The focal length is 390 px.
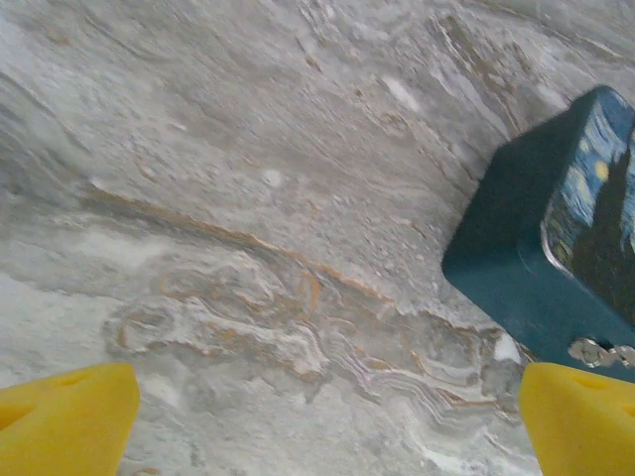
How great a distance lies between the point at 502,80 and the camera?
1.002 ft

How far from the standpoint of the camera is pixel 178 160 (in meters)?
0.194

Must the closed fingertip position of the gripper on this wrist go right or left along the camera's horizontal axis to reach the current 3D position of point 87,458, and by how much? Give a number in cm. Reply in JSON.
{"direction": "left", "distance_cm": 4.8}

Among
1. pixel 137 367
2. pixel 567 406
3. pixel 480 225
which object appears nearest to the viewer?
pixel 567 406

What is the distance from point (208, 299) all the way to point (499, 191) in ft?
0.586

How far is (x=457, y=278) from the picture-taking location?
0.758 feet

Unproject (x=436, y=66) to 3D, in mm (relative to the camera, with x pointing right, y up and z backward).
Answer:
(82, 124, -280)

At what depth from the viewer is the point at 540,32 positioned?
341 millimetres

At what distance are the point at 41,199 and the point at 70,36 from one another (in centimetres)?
8.5

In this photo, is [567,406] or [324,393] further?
[324,393]

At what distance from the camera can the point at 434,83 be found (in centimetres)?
27.5

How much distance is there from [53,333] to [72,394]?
0.105m

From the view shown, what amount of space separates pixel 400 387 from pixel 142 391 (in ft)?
0.422

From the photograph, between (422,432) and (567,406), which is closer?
(567,406)

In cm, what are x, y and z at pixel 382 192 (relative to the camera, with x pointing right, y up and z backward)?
(3.6, 2.8, -23.6)

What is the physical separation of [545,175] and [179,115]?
0.629 feet

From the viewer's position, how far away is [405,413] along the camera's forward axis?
20.8cm

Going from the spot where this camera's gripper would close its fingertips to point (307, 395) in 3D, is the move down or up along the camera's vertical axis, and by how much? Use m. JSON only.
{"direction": "down", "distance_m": 0.042}

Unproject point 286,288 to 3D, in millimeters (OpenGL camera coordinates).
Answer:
(-18, -25, -200)

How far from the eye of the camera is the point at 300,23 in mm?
243

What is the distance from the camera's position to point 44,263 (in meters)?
0.162

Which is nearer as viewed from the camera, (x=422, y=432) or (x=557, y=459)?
(x=557, y=459)

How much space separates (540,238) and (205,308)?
15.6 cm

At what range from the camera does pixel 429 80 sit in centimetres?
27.4

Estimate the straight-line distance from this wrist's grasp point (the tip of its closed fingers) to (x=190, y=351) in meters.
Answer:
0.104

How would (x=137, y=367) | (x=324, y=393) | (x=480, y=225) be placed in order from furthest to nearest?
1. (x=480, y=225)
2. (x=324, y=393)
3. (x=137, y=367)

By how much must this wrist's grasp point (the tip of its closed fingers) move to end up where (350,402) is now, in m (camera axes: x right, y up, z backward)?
(0.013, -0.048, -0.105)
